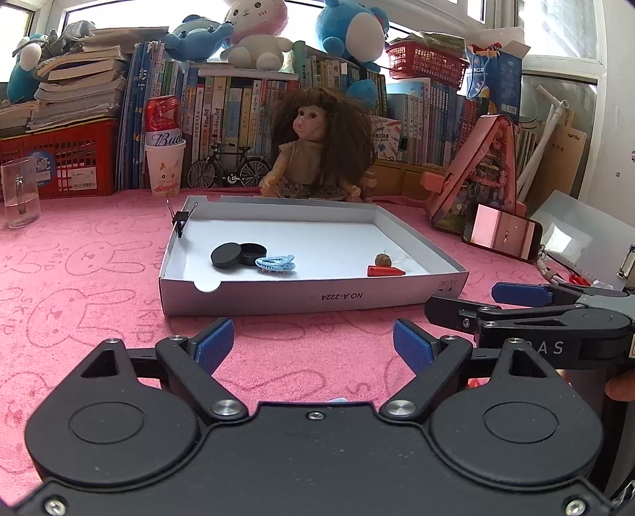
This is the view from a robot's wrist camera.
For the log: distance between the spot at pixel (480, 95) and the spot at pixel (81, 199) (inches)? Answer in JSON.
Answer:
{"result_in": 39.8}
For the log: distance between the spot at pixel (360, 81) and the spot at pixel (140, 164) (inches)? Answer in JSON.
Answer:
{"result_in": 19.2}
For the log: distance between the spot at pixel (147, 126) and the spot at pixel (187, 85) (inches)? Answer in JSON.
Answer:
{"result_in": 5.3}
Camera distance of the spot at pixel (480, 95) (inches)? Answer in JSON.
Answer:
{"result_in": 26.5}
